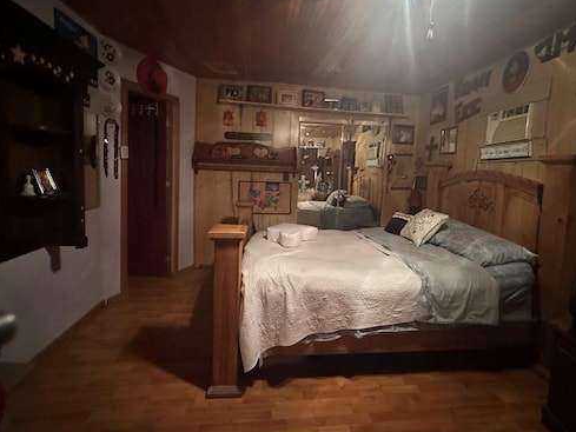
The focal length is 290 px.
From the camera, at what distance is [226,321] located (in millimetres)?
1626

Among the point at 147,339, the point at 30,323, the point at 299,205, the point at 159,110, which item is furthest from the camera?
the point at 299,205

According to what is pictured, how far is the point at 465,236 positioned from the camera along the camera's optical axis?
215cm

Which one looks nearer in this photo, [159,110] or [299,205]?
[159,110]

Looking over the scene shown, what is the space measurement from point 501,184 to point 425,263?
108 cm

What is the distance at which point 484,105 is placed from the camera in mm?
2523

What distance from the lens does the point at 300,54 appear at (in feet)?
8.25

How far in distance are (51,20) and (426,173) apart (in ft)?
12.1

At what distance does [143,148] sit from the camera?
124 inches

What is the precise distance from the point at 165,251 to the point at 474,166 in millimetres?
3390

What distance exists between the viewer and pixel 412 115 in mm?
3604

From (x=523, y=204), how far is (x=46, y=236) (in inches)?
126

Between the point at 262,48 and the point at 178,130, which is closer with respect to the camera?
the point at 262,48

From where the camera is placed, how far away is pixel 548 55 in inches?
75.4

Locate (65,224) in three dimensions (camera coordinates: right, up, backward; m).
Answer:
(-1.38, -0.04, -1.84)

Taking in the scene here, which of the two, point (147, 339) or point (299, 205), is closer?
point (147, 339)

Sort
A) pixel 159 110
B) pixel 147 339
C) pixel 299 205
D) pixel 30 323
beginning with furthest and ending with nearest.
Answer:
pixel 299 205
pixel 159 110
pixel 147 339
pixel 30 323

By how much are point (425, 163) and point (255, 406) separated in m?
3.08

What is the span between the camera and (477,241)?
2.01 meters

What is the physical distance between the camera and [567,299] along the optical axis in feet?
5.78

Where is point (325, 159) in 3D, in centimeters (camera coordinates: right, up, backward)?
(48, 73, -354)

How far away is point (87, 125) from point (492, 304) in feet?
10.1

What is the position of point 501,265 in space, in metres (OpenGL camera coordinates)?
(1.42, -0.32, -1.87)
